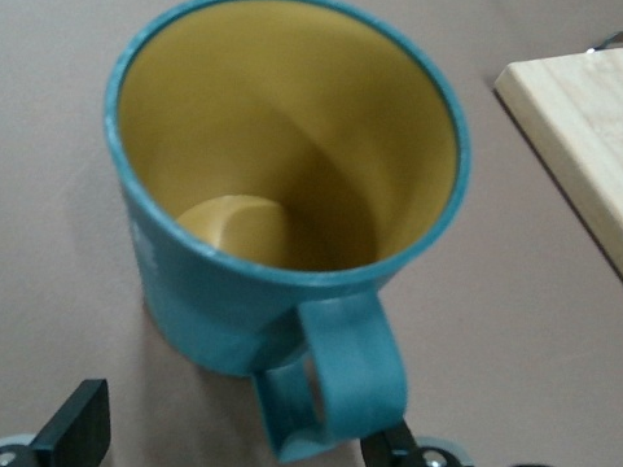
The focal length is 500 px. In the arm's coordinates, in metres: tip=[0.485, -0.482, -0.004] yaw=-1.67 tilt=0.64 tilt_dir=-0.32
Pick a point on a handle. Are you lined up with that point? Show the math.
Handle: at (352, 347)
Where the gripper would land if it went straight down: (232, 419)
Offset right in the image ≈ 0.016 m
Offset up in the image ≈ -0.001 m
Image right, in the arm's axes = (cos(yaw), sin(yaw)) = (cos(-1.67), sin(-1.67)) = (-0.099, -0.995)
Image up, in the arm's axes = (-sin(yaw), cos(yaw)) = (0.995, -0.099)
Move = offset right × image right + offset up × image up = 0.016 × (-0.099, -0.995) + (-0.001) × (0.995, -0.099) = (-0.003, -0.016) m
Target = tip + move = (0.485, -0.482) + (-0.003, -0.016) = (0.482, -0.498) m
Distance to move = √((-0.003)² + (-0.016)²) = 0.016 m
Lined up (within 0.02 m)? 0.016 < 0.02, so yes
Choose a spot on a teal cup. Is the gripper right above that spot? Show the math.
Teal cup: at (289, 142)
Where the gripper would land if it went straight down: (232, 419)
Offset right in the image ≈ 0.016 m
Offset up in the image ≈ 0.085 m
Image right, in the arm's axes = (cos(yaw), sin(yaw)) = (cos(-1.67), sin(-1.67)) = (-0.099, -0.995)
Image up, in the arm's axes = (-sin(yaw), cos(yaw)) = (0.995, -0.099)
Move = offset right × image right + offset up × image up = 0.016 × (-0.099, -0.995) + 0.085 × (0.995, -0.099) = (0.083, -0.024) m
Target = tip + move = (0.485, -0.482) + (0.083, -0.024) = (0.568, -0.506) m
Distance to move = √(0.083² + (-0.024)²) = 0.086 m
Lined up (within 0.02 m)? 0.086 ≥ 0.02, so no
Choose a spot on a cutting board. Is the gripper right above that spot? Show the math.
Cutting board: at (596, 113)
Where the gripper would land if it went straight down: (232, 419)
Offset right in the image ≈ 0.180 m
Offset up in the image ≈ 0.143 m
Image right, in the arm's axes = (cos(yaw), sin(yaw)) = (cos(-1.67), sin(-1.67)) = (-0.099, -0.995)
Image up, in the arm's axes = (-sin(yaw), cos(yaw)) = (0.995, -0.099)
Move = offset right × image right + offset up × image up = 0.180 × (-0.099, -0.995) + 0.143 × (0.995, -0.099) = (0.124, -0.193) m
Target = tip + move = (0.485, -0.482) + (0.124, -0.193) = (0.609, -0.675) m
Distance to move = √(0.124² + (-0.193)²) = 0.229 m
Lined up (within 0.02 m)? 0.229 ≥ 0.02, so no
